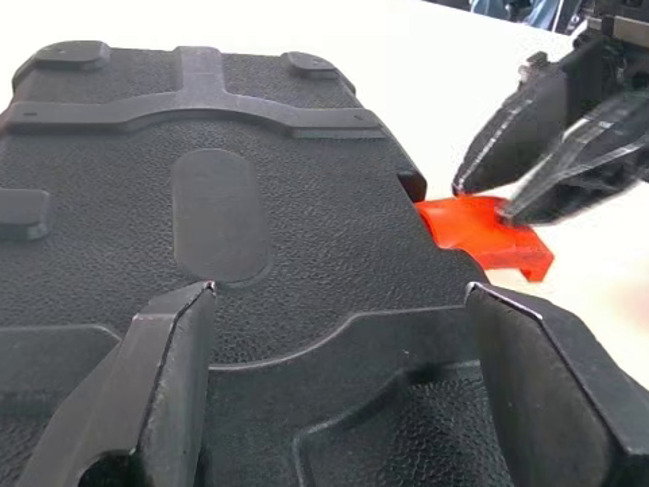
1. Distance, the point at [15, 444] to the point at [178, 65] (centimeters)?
approx. 16.4 centimeters
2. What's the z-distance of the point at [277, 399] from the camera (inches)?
approx. 3.7 inches
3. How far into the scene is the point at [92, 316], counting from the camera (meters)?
approx. 0.107 meters
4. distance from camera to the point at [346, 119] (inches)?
approx. 7.6 inches
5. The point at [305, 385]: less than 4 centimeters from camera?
no
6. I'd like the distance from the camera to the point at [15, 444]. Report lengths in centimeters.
approx. 8.8 centimeters
